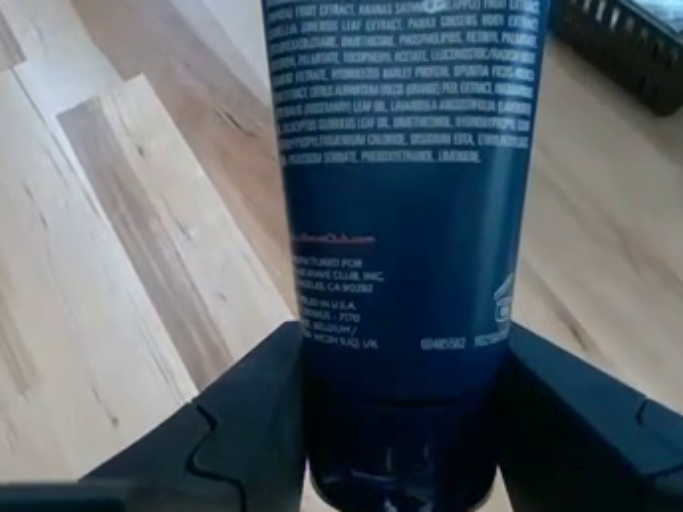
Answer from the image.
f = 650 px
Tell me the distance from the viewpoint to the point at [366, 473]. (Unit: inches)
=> 3.6 in
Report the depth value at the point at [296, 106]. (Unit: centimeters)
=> 8.1 cm
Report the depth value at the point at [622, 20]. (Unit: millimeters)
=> 247 mm
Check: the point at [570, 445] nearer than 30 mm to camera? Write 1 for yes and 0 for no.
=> 0
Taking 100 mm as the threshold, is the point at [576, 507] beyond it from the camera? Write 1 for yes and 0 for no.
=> 0
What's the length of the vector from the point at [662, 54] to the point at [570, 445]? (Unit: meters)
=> 0.219 m
